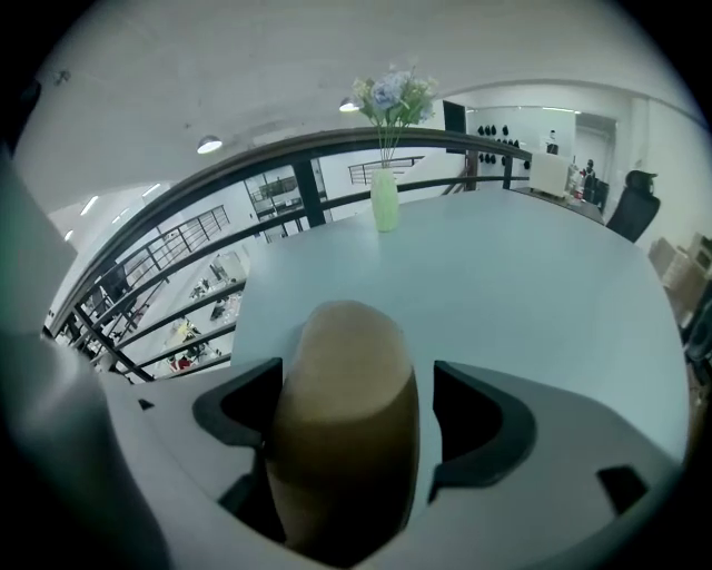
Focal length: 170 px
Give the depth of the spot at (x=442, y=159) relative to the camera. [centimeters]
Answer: The camera is 230.6 cm from the spot at (x=442, y=159).
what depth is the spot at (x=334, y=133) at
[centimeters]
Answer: Maybe 46.8 cm.
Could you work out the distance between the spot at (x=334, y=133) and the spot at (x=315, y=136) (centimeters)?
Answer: Somewhere around 6.9 cm.
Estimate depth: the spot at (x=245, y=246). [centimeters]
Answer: The depth is 639.7 cm.
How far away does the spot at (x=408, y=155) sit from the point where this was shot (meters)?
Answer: About 3.928 m from the camera.
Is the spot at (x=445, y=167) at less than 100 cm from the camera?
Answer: Nope.
